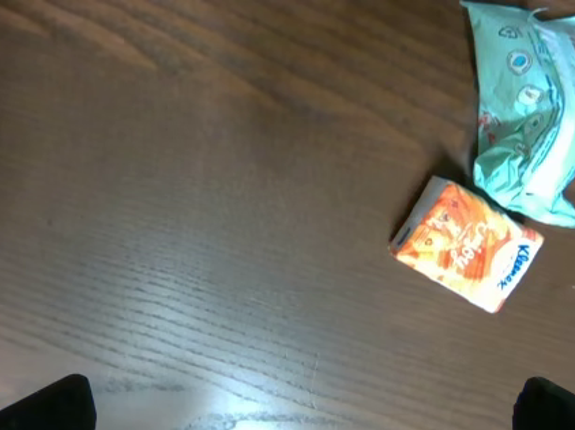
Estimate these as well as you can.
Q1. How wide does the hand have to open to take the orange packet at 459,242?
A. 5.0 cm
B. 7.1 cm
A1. A. 5.0 cm

